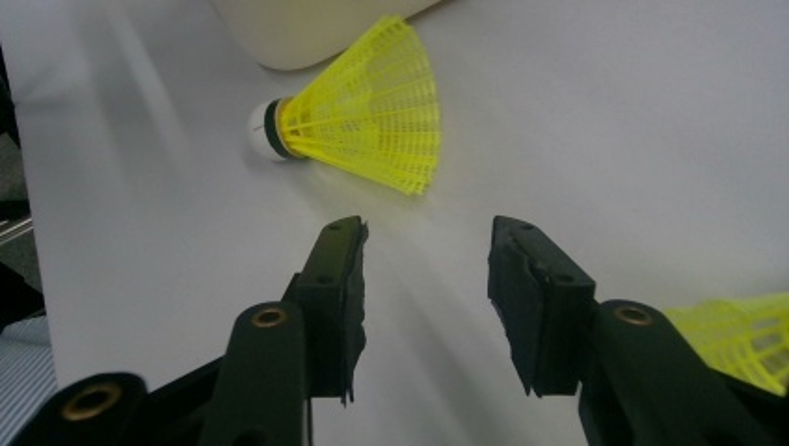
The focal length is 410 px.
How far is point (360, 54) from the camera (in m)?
0.153
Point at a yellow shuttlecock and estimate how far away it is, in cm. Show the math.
Location: (360, 123)
Edge pixels: (324, 73), (410, 194)
Size in pixels = √((410 - 324)² + (194 - 73)²) = 148 px
Physical size ≈ 5.9 cm
Distance from the camera = focal length × physical size / size in pixels = 410 × 5.9 / 148 = 16.3 cm
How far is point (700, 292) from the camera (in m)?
0.132
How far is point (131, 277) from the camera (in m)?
0.167
